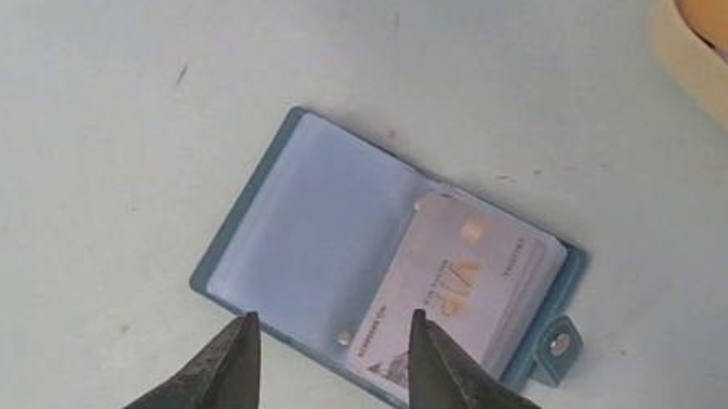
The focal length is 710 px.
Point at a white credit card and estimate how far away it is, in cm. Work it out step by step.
Location: (457, 270)
Edges: (387, 273), (499, 326)
Apparent size = √((499 − 387)² + (326 − 273)²) = 124 px
Physical size ≈ 5.4 cm
Depth = focal length × physical size / apparent size = 710 × 5.4 / 124 = 30.9 cm
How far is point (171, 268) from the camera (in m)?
0.351
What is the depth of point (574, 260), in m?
0.319
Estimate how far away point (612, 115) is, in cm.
33.3
